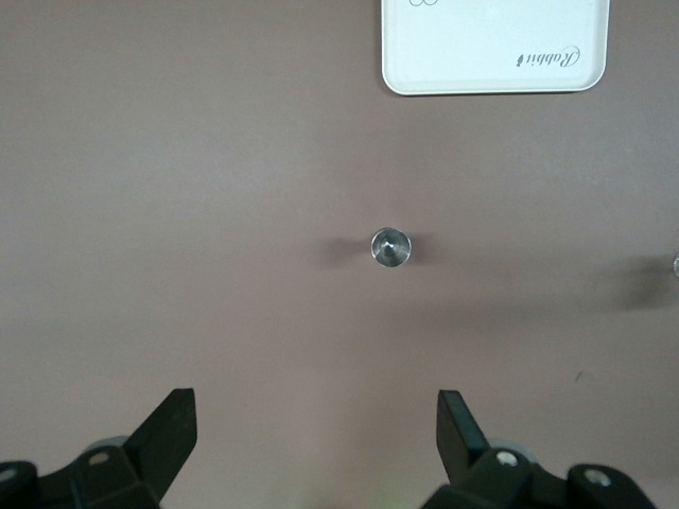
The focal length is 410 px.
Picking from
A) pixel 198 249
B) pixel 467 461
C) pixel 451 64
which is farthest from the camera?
pixel 198 249

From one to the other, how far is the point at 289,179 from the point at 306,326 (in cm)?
22.2

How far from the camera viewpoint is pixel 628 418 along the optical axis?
25.18 inches

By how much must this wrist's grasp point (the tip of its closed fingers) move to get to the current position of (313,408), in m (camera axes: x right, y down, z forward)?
(-0.036, 0.175, 0.485)

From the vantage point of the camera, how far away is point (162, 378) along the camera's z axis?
648mm

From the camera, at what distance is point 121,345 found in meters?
0.642

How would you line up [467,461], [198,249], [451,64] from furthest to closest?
[198,249] → [451,64] → [467,461]

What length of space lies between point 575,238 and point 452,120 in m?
0.252

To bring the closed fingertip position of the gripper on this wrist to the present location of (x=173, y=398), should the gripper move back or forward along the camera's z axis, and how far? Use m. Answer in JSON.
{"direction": "back", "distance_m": 0.021}

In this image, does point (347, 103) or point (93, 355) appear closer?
point (347, 103)

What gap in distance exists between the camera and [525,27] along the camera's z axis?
567 mm

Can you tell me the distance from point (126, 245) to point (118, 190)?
83 millimetres

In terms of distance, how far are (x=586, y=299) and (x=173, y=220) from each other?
2.075 ft

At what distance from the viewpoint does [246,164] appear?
60.1cm

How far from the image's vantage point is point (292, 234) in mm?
613

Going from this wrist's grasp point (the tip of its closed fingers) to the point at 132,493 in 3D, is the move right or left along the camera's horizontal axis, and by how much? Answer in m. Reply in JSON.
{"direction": "left", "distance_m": 0.034}

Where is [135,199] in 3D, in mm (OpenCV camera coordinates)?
(-310, -88, 611)

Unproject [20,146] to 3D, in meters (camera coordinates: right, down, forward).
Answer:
(-0.478, -0.166, 0.605)

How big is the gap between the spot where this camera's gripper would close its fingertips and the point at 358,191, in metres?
0.469

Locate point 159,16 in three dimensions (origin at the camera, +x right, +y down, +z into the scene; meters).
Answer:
(-0.259, -0.343, 0.576)

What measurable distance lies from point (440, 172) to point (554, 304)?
265mm

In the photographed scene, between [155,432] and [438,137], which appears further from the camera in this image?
[438,137]

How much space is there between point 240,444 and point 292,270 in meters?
0.298

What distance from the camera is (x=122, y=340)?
64.1 cm

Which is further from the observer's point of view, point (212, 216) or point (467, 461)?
point (212, 216)

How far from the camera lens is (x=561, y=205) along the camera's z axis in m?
0.599

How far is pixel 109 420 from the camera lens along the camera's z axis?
0.659 meters
